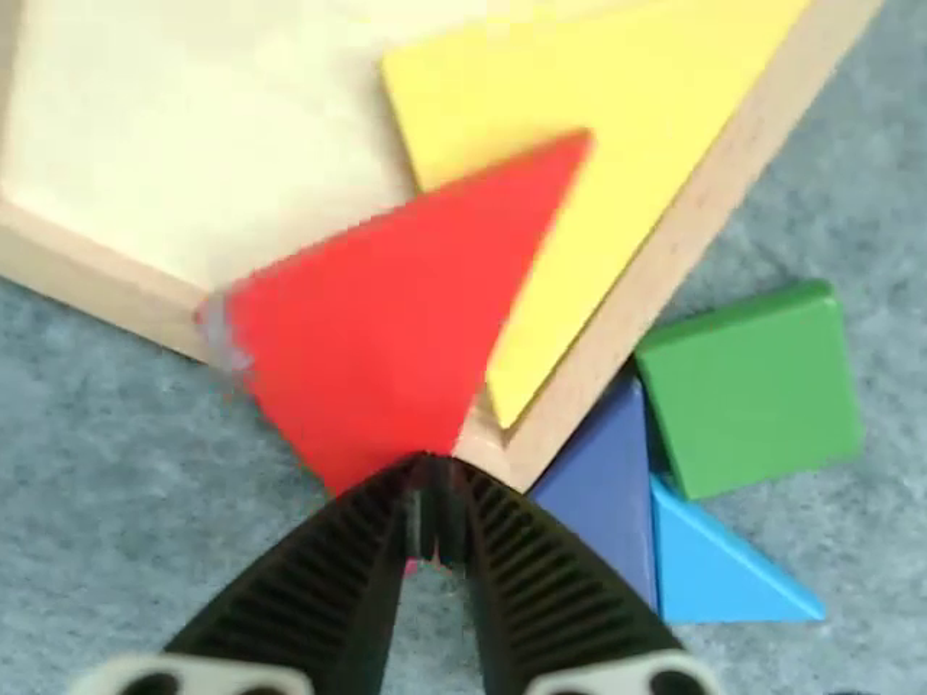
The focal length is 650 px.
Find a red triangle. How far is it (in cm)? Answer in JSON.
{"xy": [393, 349], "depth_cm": 11.1}
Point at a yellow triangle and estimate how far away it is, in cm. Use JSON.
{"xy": [607, 159], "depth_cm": 9.7}
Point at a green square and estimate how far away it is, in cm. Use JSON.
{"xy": [746, 384], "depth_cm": 11.5}
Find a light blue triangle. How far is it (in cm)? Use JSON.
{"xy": [710, 563], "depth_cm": 13.2}
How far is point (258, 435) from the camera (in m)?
0.13
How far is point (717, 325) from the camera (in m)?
0.11
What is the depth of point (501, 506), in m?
0.10
